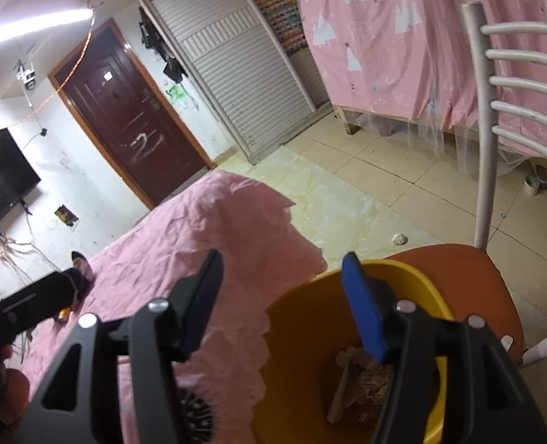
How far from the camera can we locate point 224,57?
5.439 feet

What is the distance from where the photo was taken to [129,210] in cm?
255.2

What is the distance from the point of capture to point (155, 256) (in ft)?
0.831

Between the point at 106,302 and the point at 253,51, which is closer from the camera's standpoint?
the point at 106,302

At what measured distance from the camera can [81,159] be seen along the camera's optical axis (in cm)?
206.8

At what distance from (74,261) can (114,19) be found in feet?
8.667

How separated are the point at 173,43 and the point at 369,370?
7.021 ft

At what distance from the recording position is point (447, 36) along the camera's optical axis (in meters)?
0.608

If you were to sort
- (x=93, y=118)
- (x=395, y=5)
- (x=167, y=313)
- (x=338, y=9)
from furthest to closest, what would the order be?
(x=93, y=118), (x=338, y=9), (x=395, y=5), (x=167, y=313)

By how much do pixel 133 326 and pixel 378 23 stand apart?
4.430 ft

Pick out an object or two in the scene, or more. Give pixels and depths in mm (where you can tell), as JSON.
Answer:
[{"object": "chair", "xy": [496, 287]}, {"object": "floor tiles", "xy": [344, 205], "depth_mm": 1300}, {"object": "tube light", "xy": [26, 30]}, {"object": "yellow bin", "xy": [302, 333], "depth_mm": 322}, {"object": "dark door", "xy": [134, 110], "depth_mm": 2131}, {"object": "scraps", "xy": [364, 386], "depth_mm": 298}]

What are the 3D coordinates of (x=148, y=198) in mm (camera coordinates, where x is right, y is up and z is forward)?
(-1406, 232, 2600)

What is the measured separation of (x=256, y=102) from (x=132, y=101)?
133.2 centimetres

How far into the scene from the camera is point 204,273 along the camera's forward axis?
0.099 metres

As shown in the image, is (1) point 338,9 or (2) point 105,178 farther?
(2) point 105,178

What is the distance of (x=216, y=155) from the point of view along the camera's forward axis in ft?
8.773

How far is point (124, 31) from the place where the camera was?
1618 millimetres

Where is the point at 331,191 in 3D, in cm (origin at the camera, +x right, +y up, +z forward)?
(33.1, 17.0, 142.1)
